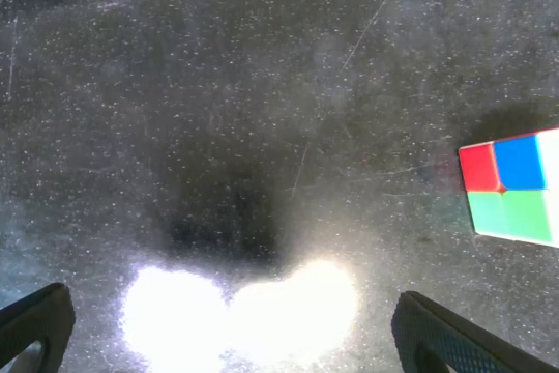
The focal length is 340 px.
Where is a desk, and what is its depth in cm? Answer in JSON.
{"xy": [163, 123], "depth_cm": 19.3}
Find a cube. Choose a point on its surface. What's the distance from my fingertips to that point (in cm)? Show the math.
Where the fingertips would meet: pixel (236, 290), depth ≈ 9.8 cm
Cube: pixel (517, 187), depth ≈ 16.5 cm
Ahead = object depth - fingertip depth = 16.5 - 9.8 = 6.7 cm
Right of the fingertips ≈ 13.9 cm
Down from the fingertips ≈ -3.0 cm
Total distance = √(ahead² + right² + down²) = √(6.7² + 13.9² + (-3.0)²) = 15.7 cm
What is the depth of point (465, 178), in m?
0.194
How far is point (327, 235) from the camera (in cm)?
19.5
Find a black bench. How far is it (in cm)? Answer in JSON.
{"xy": [111, 123], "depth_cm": 19.2}
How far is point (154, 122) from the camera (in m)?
0.192
